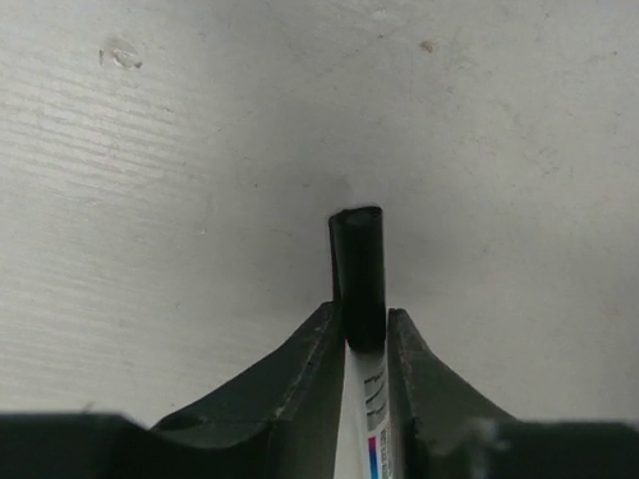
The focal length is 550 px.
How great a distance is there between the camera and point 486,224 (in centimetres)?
15.9

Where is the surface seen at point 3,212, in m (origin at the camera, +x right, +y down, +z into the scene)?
(-0.077, -0.006, 0.145)

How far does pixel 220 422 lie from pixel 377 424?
11.0cm

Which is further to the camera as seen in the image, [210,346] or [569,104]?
[210,346]

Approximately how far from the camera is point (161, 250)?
0.503 feet

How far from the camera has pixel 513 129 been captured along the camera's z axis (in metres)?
0.146

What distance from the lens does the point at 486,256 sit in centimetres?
16.3

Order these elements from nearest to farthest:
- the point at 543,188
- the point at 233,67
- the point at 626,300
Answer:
the point at 233,67
the point at 543,188
the point at 626,300

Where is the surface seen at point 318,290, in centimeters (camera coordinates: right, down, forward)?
(0.0, 1.5, 16.4)

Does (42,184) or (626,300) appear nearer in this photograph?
(42,184)

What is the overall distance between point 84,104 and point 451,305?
0.114 m

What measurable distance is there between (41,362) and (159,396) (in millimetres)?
34

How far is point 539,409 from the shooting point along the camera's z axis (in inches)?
7.67

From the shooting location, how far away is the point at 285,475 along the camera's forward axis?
0.221 feet

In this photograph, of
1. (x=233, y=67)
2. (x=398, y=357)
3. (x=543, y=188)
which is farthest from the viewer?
(x=543, y=188)

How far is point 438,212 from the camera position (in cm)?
15.5

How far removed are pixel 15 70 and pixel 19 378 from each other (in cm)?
8.8

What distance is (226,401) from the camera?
0.277ft

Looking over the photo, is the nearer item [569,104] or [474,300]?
[569,104]

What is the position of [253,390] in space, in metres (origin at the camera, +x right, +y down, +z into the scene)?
(-0.010, 0.024, 0.089)

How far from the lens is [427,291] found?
0.167m

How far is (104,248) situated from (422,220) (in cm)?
8.6

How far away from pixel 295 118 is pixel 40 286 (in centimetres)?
8.2
